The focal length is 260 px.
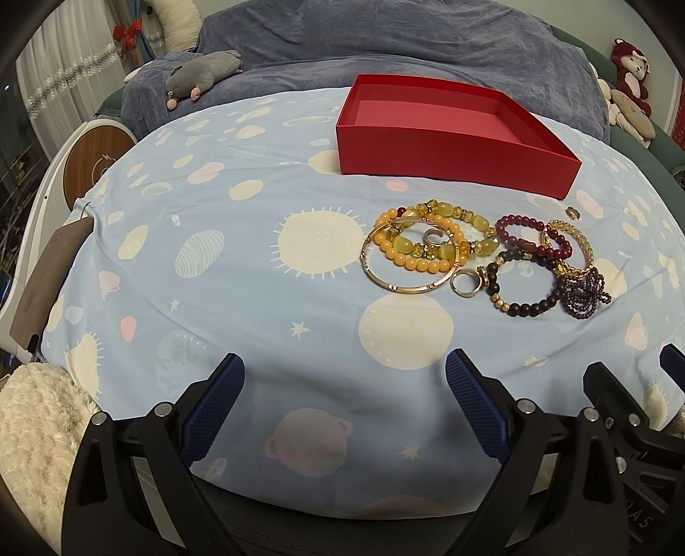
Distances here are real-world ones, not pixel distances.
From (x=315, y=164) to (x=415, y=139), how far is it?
4.05 inches

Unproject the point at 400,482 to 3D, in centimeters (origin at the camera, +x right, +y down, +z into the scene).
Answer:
(2.5, 9.1, 8.9)

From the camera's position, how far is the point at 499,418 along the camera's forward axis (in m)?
0.062

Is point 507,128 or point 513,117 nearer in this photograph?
point 513,117

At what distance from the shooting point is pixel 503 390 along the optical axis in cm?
7.4

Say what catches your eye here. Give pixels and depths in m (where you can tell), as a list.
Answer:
- round wooden-topped stand (96, 164)
- empty red box (432, 143): 0.187 m
- grey plush toy (201, 76): 0.743 m
- ring (463, 284)
- thin gold bangle (407, 289)

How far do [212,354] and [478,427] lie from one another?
137 mm

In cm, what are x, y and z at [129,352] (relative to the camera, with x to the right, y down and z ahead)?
(-14.9, 5.2, 13.3)

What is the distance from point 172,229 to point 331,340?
185 millimetres

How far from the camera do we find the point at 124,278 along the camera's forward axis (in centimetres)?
17.5

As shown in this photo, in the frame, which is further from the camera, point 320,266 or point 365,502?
point 320,266

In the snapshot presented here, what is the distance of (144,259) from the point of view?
0.187m

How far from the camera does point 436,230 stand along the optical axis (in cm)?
17.9

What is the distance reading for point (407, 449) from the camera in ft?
0.325

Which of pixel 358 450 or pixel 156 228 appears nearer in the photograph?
pixel 358 450

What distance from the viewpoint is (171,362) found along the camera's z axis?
130 mm

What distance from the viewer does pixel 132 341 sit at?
0.138m

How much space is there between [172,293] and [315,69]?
1032mm
